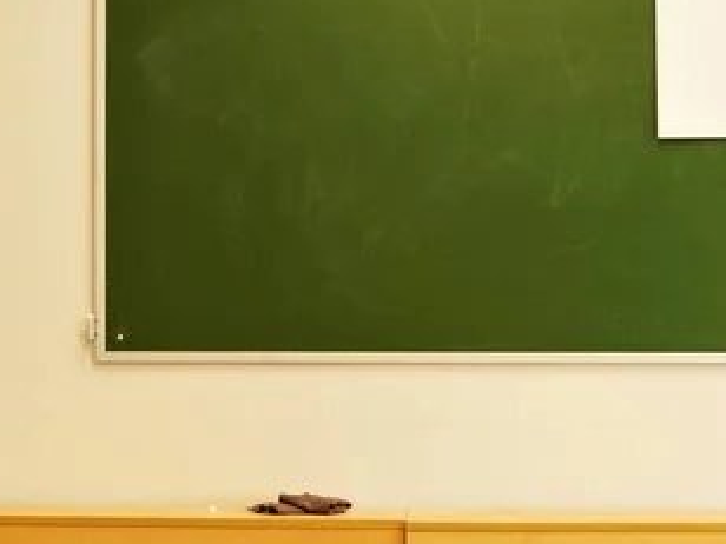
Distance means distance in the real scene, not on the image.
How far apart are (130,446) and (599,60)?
1.64 metres

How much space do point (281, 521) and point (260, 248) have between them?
0.76 m

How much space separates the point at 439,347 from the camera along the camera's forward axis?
4.54 meters

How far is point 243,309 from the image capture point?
180 inches

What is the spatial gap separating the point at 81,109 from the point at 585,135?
4.48 ft

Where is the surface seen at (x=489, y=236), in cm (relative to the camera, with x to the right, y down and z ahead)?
(34, -9, 454)

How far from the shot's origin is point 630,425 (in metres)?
4.53

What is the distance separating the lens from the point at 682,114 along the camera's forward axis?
4.52m

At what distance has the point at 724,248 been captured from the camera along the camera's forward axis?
178 inches

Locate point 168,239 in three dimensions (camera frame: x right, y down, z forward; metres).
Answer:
(-0.52, -0.09, 4.57)

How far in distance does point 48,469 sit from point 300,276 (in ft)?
2.83

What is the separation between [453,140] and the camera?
454cm

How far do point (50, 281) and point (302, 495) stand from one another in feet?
2.97

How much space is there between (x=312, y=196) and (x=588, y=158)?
747 mm

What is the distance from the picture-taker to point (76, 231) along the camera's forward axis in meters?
4.60

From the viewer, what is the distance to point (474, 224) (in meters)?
4.54

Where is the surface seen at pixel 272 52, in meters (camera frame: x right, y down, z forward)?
(-0.24, -0.59, 4.56)

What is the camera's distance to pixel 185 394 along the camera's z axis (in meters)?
4.58
